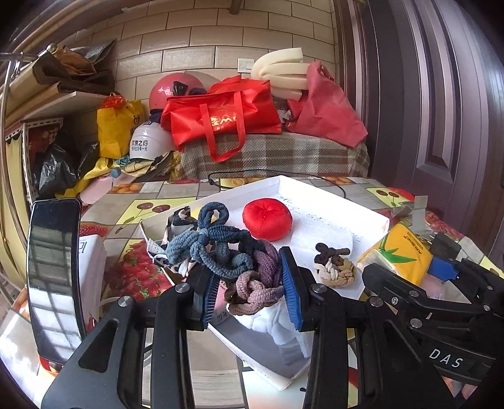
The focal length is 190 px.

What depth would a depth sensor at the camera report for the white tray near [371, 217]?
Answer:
around 0.278m
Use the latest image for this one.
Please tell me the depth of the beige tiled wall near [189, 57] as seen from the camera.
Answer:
around 0.711m
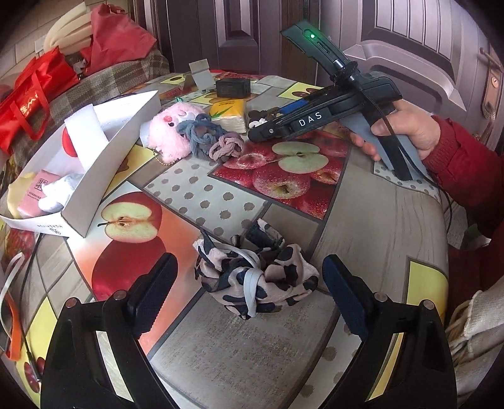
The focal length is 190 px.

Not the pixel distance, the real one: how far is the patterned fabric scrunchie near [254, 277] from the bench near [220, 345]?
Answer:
around 0.051m
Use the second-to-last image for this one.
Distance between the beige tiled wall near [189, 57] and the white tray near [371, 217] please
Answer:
around 0.999m
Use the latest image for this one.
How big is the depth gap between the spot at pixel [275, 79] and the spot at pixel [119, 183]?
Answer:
around 0.222m
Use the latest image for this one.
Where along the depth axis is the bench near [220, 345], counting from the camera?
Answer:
around 0.092m
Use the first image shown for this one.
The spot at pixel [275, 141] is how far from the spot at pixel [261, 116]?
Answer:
around 0.098m
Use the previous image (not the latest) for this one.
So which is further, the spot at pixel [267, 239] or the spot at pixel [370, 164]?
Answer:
the spot at pixel [370, 164]
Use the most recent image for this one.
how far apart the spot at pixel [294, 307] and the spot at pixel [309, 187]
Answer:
around 0.111m
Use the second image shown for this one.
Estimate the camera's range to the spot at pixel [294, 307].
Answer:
around 0.107m
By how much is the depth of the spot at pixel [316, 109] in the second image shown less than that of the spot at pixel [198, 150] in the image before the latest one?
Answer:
0.470m
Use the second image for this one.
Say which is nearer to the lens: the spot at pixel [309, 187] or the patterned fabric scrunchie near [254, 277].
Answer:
the patterned fabric scrunchie near [254, 277]
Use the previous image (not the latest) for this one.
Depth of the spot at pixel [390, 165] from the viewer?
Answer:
around 0.690m
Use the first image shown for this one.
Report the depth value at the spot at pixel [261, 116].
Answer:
around 0.585m
